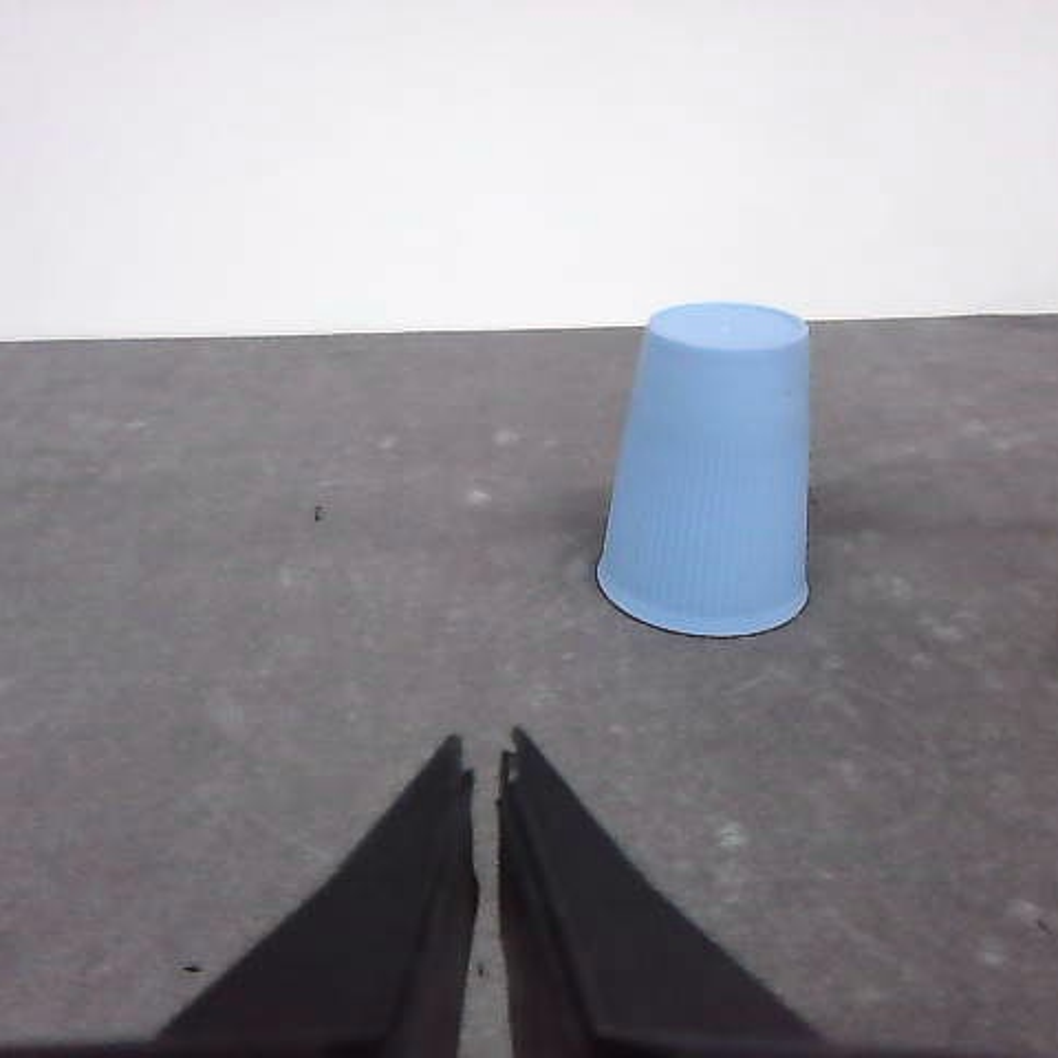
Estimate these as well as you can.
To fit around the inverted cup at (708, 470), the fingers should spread 7.1 cm.
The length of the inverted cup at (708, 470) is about 12.6 cm.
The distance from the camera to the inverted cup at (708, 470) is 35.8 cm.
